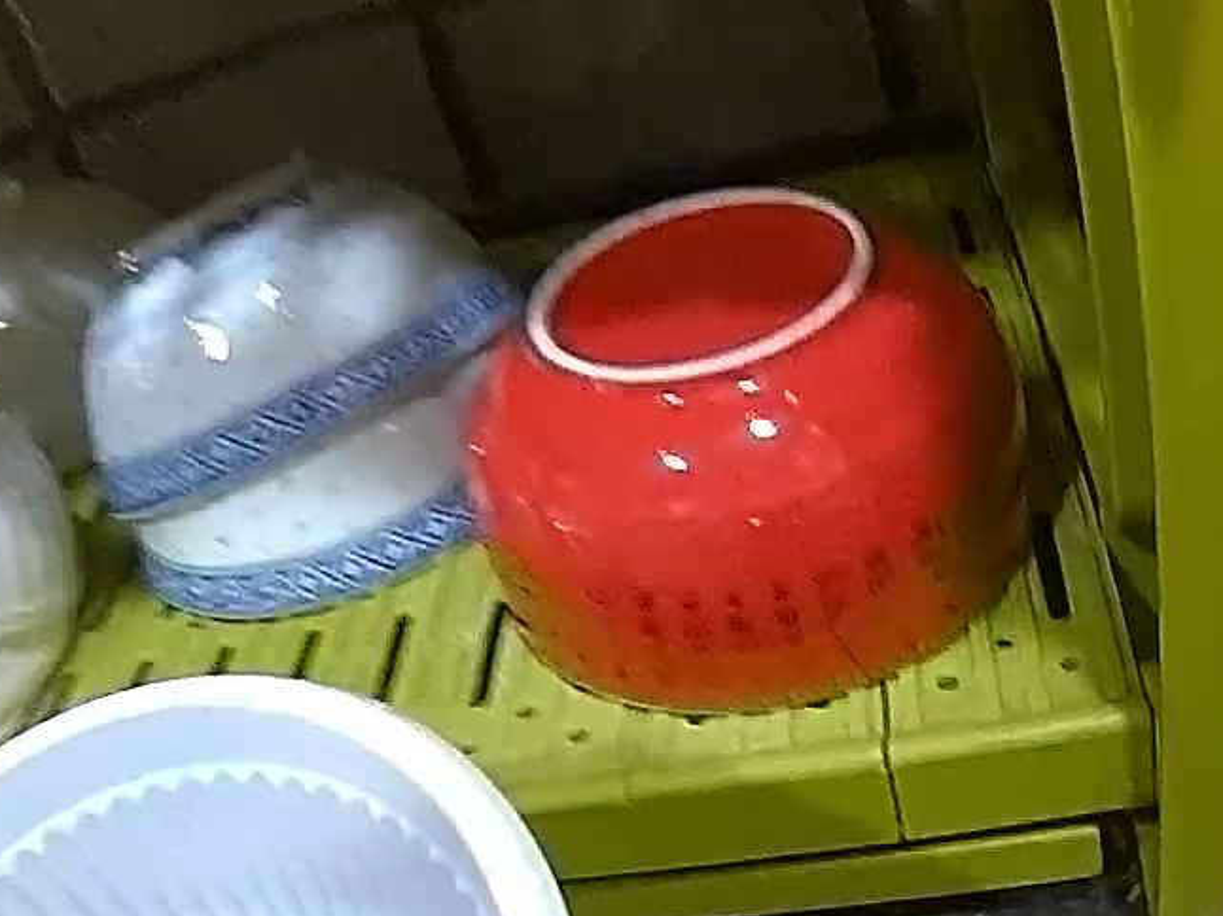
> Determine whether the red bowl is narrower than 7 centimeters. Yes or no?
No.
